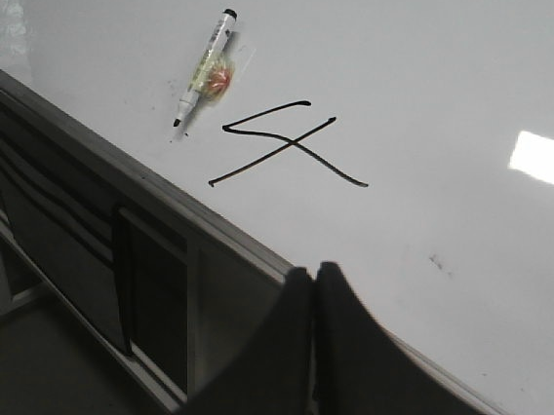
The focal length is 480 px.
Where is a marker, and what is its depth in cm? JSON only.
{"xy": [221, 32], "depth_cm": 46.5}
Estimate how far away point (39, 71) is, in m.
0.583
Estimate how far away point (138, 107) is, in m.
0.500
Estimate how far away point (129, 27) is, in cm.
55.5
